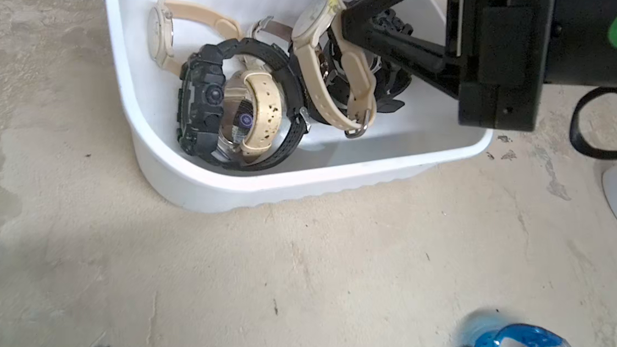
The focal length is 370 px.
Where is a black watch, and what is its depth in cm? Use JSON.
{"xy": [201, 93], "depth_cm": 19.0}
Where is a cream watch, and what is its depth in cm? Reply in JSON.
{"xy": [319, 17], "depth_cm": 21.9}
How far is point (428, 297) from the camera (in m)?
0.24
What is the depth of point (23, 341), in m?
0.15
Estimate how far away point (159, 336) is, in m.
0.17
